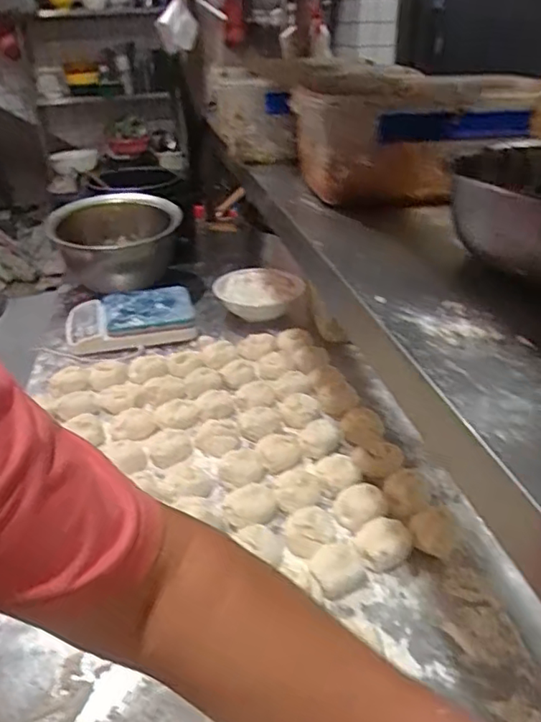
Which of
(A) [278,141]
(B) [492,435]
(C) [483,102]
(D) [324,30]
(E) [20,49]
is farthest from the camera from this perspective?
(E) [20,49]

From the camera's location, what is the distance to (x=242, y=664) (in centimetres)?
29.8

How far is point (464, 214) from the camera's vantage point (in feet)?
1.441

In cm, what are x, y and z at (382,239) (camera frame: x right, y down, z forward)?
(11.2, -12.1, 56.6)

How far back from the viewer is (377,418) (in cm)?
75.6

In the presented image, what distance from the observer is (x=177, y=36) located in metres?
1.066

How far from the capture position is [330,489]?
64.1 centimetres

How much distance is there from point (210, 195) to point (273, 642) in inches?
48.39

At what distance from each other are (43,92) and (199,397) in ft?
6.060

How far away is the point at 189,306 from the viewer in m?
0.955

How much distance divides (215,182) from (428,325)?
42.06 inches

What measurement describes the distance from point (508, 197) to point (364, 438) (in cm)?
38.6

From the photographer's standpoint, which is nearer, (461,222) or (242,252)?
(461,222)

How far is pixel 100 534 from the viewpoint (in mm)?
268

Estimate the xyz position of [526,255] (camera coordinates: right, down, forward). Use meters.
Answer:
(0.190, -0.078, 0.423)

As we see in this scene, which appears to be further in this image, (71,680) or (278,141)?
(278,141)

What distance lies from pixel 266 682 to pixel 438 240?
40.5 cm

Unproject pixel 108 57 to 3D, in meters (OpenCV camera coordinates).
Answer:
(-0.527, -0.988, 1.853)

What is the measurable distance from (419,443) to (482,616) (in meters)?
0.237

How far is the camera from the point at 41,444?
25.6 cm

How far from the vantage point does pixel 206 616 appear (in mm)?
299

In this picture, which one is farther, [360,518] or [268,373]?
[268,373]

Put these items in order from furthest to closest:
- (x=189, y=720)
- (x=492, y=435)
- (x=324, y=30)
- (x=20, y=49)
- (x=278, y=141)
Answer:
(x=20, y=49)
(x=324, y=30)
(x=278, y=141)
(x=189, y=720)
(x=492, y=435)
